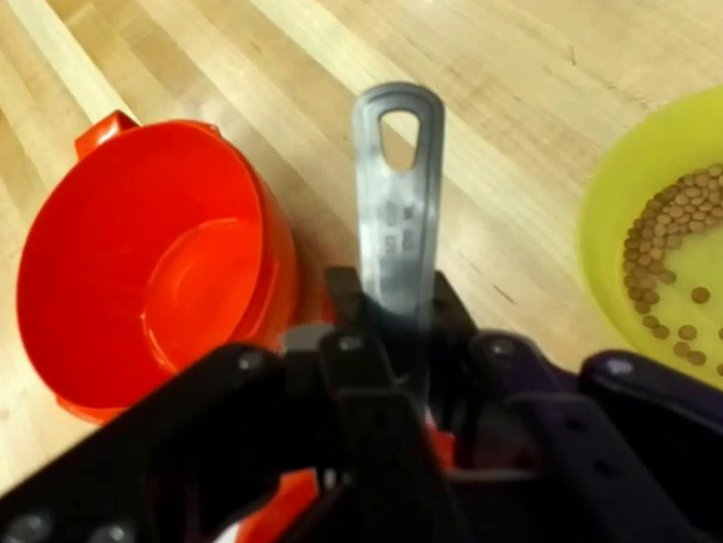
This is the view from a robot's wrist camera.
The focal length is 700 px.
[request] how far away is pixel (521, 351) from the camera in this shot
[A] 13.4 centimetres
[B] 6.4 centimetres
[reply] A
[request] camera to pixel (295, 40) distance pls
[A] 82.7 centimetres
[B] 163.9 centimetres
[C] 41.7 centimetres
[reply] C
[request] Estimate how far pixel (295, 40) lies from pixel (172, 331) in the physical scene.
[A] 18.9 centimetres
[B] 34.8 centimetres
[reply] A
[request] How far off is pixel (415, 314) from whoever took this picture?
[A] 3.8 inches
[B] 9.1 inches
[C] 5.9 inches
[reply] C
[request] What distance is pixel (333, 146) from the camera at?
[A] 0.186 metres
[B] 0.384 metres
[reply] B
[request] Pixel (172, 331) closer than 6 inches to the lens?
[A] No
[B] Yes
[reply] A
